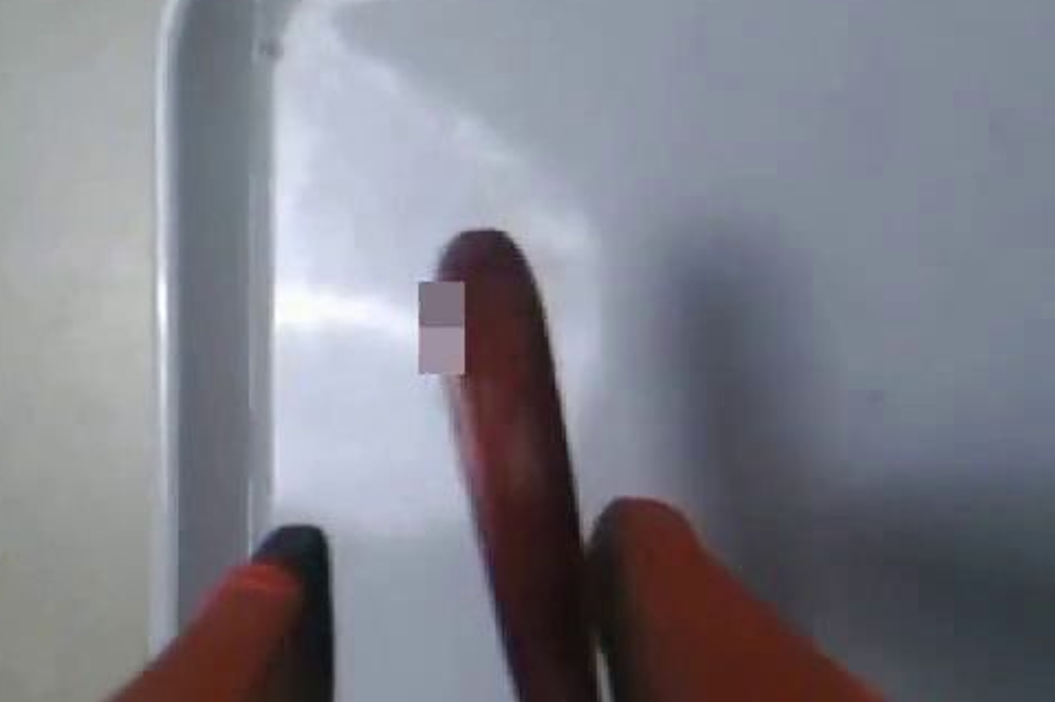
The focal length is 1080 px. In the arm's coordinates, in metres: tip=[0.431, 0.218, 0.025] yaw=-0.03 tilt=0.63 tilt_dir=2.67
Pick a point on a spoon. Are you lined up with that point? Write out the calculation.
Spoon: at (516, 432)
Spot straight below the gripper: (630, 519)
Gap right in the picture ≈ 0.012 m (measured in the arm's xy plane; from this camera angle, the point appears left of the landing spot)
Gap up in the picture ≈ 0.024 m
Picture right, in the arm's axes = (cos(yaw), sin(yaw)) = (cos(-0.03), sin(-0.03)) = (1.000, -0.030)
Picture up, in the arm's axes = (-sin(yaw), cos(yaw)) = (0.030, 1.000)
Move = gap right × picture right + gap up × picture up = 0.012 × (1.000, -0.030) + 0.024 × (0.030, 1.000) = (0.013, 0.024) m
Target = tip + move = (0.431, 0.218) + (0.013, 0.024) = (0.444, 0.242) m
Distance to move = √(0.013² + 0.024²) = 0.027 m
Lined up (within 0.02 m)? 0.027 ≥ 0.02, so no
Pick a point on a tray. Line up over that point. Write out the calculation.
Tray: at (212, 157)
Spot straight below the gripper: (630, 519)
Gap right in the picture ≈ -0.080 m
Gap up in the picture ≈ 0.053 m
Picture right, in the arm's axes = (cos(yaw), sin(yaw)) = (cos(-0.03), sin(-0.03)) = (1.000, -0.030)
Picture up, in the arm's axes = (-sin(yaw), cos(yaw)) = (0.030, 1.000)
Move = gap right × picture right + gap up × picture up = -0.080 × (1.000, -0.030) + 0.053 × (0.030, 1.000) = (-0.078, 0.055) m
Target = tip + move = (0.431, 0.218) + (-0.078, 0.055) = (0.353, 0.273) m
Distance to move = √((-0.078)² + 0.055²) = 0.095 m
Lined up to begin with (within 0.02 m)? 0.095 ≥ 0.02, so no
